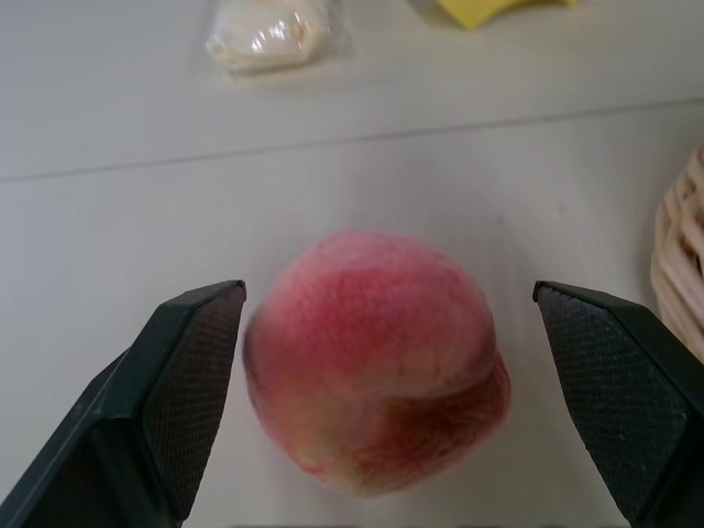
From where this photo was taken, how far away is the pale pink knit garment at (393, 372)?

This photo doesn't show any pale pink knit garment.

